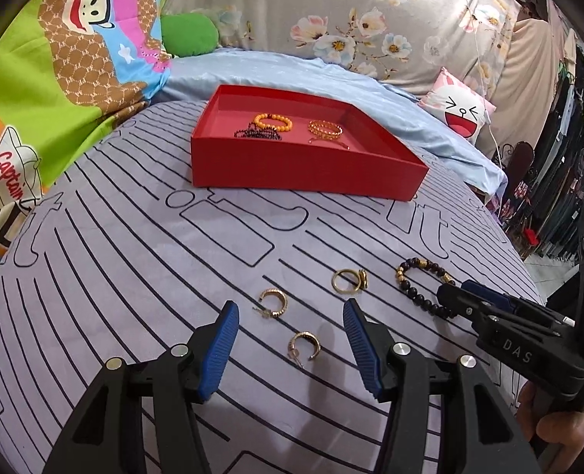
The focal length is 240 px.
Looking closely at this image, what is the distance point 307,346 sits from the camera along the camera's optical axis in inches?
4.89

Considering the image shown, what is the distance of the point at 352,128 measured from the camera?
1.230ft

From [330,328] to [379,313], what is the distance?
39 millimetres

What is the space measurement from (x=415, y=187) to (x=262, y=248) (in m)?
0.186

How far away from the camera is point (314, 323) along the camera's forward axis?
0.136m

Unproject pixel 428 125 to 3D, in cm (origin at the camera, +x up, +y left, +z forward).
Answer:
(35.5, -43.4, 60.3)

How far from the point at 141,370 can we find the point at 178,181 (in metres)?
0.177

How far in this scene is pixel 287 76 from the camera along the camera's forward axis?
0.549m

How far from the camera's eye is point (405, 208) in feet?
0.806

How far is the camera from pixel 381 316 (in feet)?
0.482

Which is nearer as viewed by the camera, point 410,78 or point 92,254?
point 92,254

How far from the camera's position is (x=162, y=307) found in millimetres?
119

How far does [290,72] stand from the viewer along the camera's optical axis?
63.3 cm

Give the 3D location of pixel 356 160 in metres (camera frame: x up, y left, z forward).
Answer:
(0.070, -0.059, 0.202)

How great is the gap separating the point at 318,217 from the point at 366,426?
161 mm

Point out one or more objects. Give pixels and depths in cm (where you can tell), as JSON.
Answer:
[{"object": "lilac striped cloth", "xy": [134, 300], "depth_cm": 11.7}, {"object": "dark chain", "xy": [257, 133]}, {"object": "dark beaded bracelet", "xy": [424, 286]}, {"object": "gold ring", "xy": [348, 281]}, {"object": "orange bead bracelet", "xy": [273, 121]}, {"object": "gold bangle", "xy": [325, 129]}]

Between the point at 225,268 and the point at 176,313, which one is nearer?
the point at 176,313

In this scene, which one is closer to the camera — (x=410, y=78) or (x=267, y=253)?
(x=267, y=253)
